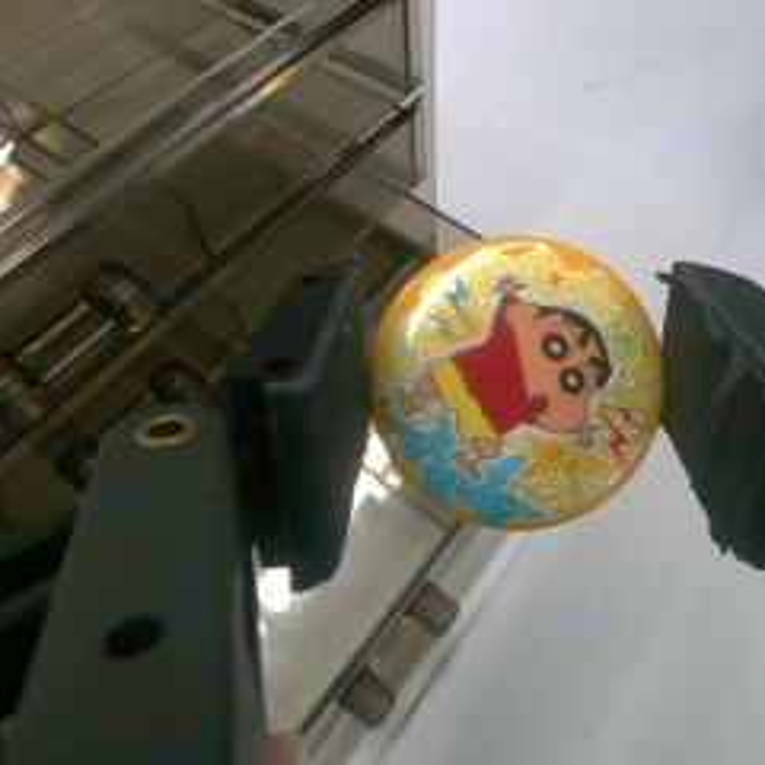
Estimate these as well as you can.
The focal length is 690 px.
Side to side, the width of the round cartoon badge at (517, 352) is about 4.3 cm.
